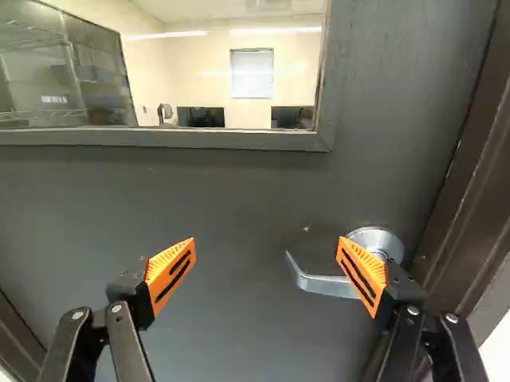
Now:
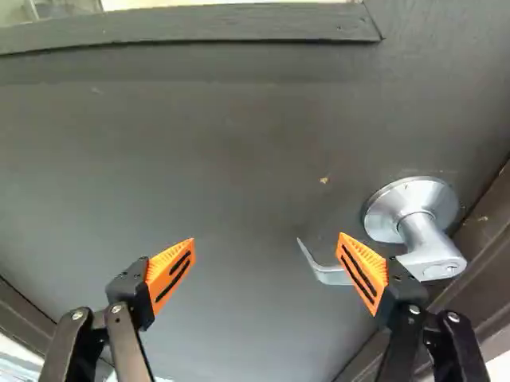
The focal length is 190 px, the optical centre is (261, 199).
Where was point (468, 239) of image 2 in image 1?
[418, 273]
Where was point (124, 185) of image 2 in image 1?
[156, 237]
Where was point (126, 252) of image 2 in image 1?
hidden
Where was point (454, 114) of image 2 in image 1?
[385, 189]
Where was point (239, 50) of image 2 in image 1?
[245, 155]
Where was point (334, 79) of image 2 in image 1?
[304, 170]
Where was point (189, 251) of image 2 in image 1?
on the gripper
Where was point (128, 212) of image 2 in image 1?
hidden
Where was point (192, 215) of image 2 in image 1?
[207, 259]
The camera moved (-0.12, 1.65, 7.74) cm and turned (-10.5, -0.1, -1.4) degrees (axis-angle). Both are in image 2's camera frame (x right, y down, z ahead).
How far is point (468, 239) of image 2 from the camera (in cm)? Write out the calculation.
Same point in image 1: (418, 273)
Lens distortion: too large to triangulate
Estimated depth ≈ 18.6 cm
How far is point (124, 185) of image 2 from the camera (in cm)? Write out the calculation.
Same point in image 1: (156, 237)
Lens distortion: small
Without the rotation = (156, 237) rotated by (10.5, 0.1, 1.4) degrees = (158, 199)
Parallax in x = 158 - 124 = 34 px
Pixels from centre = 158 - 261 = -103 px
Depth = (focal length * move right - pixels from centre * move ahead) / parallax = (190 * (-0.12) - (-103) * 7.74) / 34 = (-22.8 - (-797.22)) / 34 = 774.42 / 34 = 22.8 cm
